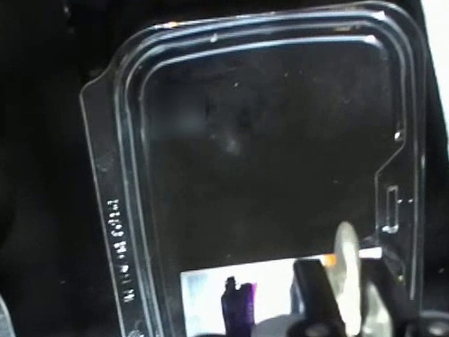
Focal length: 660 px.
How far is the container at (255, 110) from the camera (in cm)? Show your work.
Real size: about 14.0 cm
Edge pixels: (100, 207), (423, 150)
Size in the image = sqrt((423 - 100)^2 + (207 - 150)^2) = 328 px
Distance from the camera = focal length * real size / size in the image = 660 * 14.0 / 328 = 28.2 cm
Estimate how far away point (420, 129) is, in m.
0.28
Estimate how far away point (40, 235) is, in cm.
28.0
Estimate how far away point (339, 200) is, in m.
0.29
